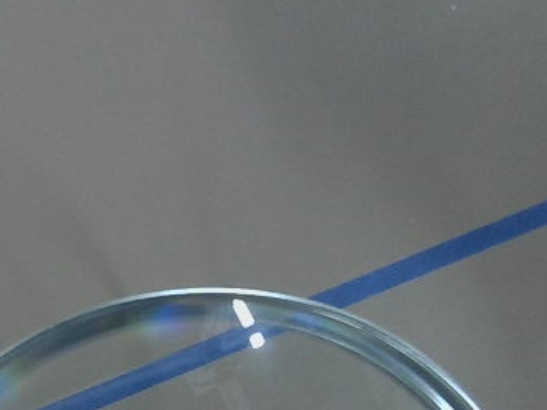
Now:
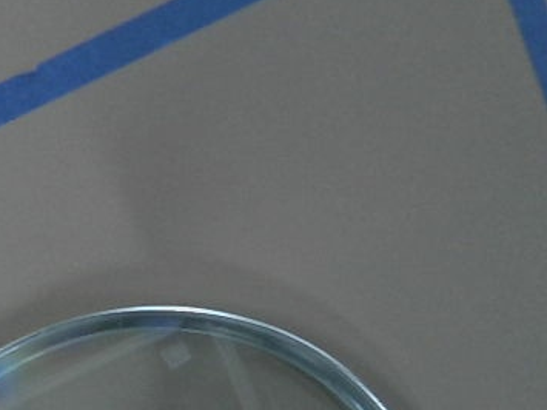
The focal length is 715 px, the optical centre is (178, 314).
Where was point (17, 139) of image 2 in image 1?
out of view
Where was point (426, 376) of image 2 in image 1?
out of view
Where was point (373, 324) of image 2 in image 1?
out of view
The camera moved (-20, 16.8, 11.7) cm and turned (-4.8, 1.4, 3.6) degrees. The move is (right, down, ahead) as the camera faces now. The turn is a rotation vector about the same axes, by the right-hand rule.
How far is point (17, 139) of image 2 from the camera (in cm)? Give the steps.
In image 1: out of view, so can't triangulate
Depth ≈ 20.1 cm
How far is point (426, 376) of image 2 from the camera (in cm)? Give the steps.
In image 1: out of view, so can't triangulate
Depth ≈ 22.1 cm
